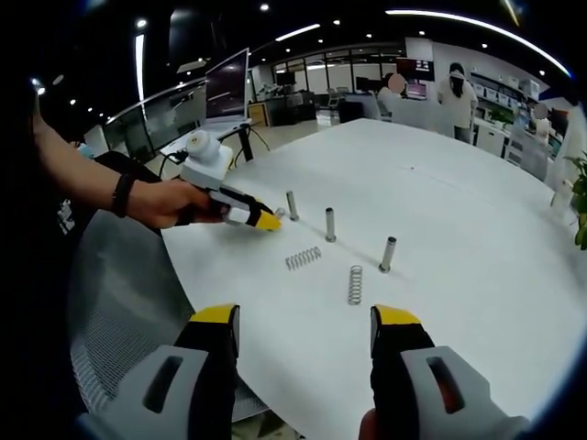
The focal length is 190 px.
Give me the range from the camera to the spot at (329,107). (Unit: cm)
I'd say 463.3 cm.
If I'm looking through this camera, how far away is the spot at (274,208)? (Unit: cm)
Roughly 39.7 cm from the viewpoint.
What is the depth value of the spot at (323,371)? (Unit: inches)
6.3 in.
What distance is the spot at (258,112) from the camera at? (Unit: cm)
Close to 456.6 cm.
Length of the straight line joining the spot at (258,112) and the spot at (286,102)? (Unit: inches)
I'd say 32.1 in.
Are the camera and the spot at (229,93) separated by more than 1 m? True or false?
false
